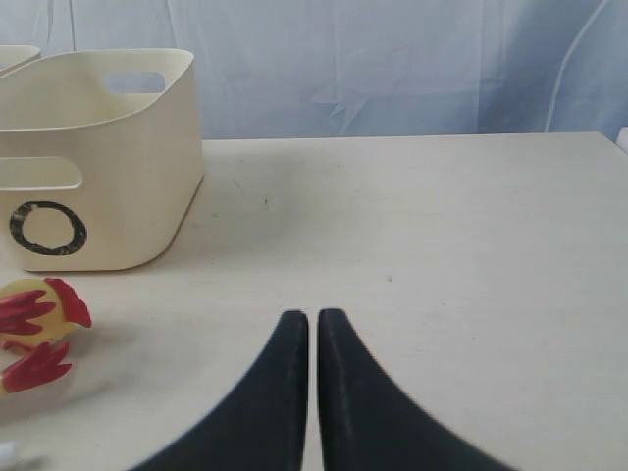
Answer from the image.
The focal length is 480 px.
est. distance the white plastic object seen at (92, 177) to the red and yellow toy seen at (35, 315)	110 mm
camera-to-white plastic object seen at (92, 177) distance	378 mm
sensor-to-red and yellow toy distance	329 mm
